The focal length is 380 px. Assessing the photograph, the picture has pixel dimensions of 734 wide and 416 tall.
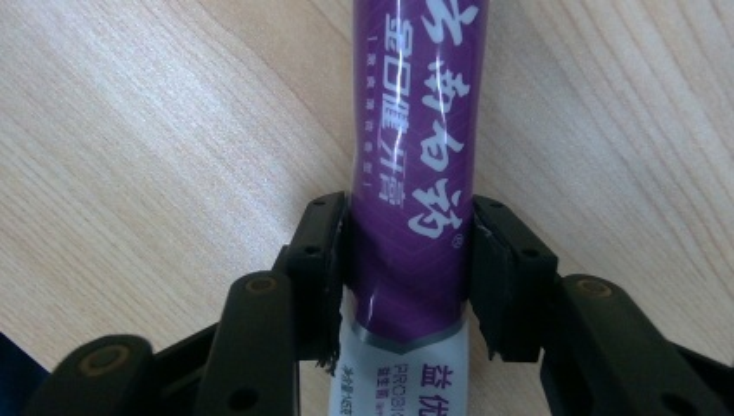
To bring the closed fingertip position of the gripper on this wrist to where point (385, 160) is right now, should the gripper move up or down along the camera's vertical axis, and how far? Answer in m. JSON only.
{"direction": "up", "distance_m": 0.017}

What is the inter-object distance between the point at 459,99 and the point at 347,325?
0.05 m

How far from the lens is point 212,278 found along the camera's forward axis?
112mm

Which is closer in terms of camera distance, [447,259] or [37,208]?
[447,259]

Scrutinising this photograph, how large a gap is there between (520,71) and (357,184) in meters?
0.06

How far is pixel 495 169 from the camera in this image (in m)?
0.11

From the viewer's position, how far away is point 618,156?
0.344 feet

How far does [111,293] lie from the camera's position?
113 millimetres

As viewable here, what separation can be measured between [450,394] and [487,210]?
0.04m

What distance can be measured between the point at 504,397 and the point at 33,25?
6.79 inches

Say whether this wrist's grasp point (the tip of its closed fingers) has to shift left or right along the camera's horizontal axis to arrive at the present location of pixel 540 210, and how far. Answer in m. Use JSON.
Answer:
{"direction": "right", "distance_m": 0.042}

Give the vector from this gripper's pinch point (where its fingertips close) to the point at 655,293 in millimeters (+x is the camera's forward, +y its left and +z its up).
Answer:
(0, -79, -17)

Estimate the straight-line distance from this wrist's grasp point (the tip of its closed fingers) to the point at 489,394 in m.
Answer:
0.06

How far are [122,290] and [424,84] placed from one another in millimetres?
107

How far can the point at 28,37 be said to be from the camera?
0.10 metres

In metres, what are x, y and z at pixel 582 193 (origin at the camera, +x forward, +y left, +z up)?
(0.107, -0.062, 0.004)

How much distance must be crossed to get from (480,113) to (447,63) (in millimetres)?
42

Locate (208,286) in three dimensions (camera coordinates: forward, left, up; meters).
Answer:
(0.112, 0.047, -0.023)

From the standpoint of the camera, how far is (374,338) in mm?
79

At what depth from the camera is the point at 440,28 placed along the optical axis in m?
0.06

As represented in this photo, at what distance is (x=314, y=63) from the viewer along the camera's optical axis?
10.1 centimetres

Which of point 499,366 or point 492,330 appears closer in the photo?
point 492,330

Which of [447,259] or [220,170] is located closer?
[447,259]

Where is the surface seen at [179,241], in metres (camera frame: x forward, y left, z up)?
(0.110, 0.055, -0.010)

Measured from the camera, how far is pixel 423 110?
66 millimetres
